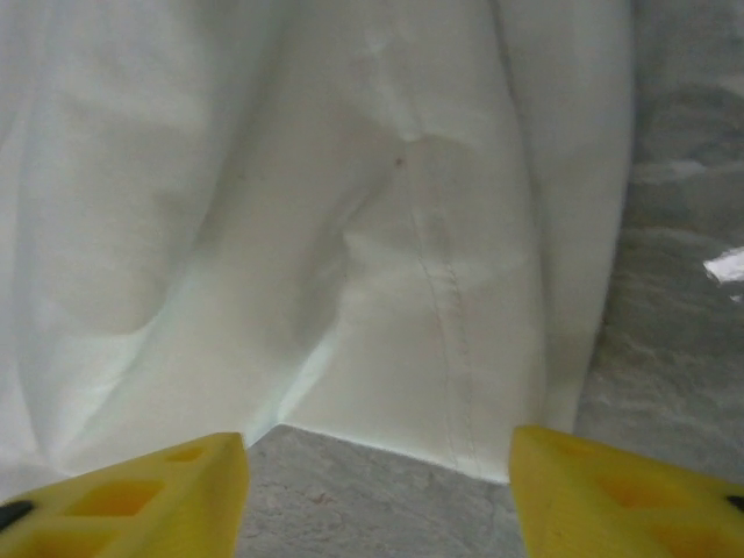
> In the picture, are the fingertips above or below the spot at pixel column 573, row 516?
above
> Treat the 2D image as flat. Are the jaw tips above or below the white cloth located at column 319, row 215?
below
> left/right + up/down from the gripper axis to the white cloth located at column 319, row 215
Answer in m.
left by 0.014 m, up by 0.040 m
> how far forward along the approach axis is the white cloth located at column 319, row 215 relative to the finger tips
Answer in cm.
about 3.4 cm
